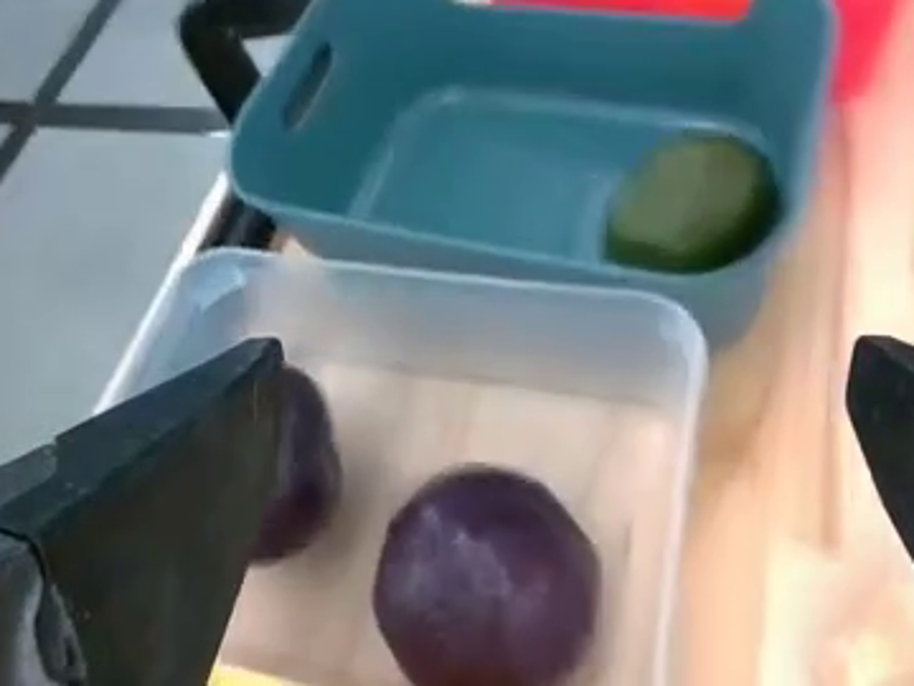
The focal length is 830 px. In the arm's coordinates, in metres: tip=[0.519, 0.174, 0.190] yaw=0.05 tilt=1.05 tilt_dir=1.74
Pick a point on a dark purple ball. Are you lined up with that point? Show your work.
Dark purple ball: at (488, 585)
Going straight down, the gripper lands at: (656, 675)
Error right in the image: about -0.040 m
Error up in the image: about 0.015 m
Image right, in the arm's axes = (cos(yaw), sin(yaw)) = (cos(0.05), sin(0.05)) = (0.999, 0.050)
Image up, in the arm's axes = (-sin(yaw), cos(yaw)) = (-0.050, 0.999)
Move = error right * image right + error up * image up = -0.040 * (0.999, 0.050) + 0.015 * (-0.050, 0.999) = (-0.041, 0.013) m
New position = tip + move = (0.519, 0.174) + (-0.041, 0.013) = (0.478, 0.187) m
Length of the move = sqrt((-0.041)^2 + 0.013^2) = 0.043 m
Lined up (within 0.02 m)? 0.043 >= 0.02, so no
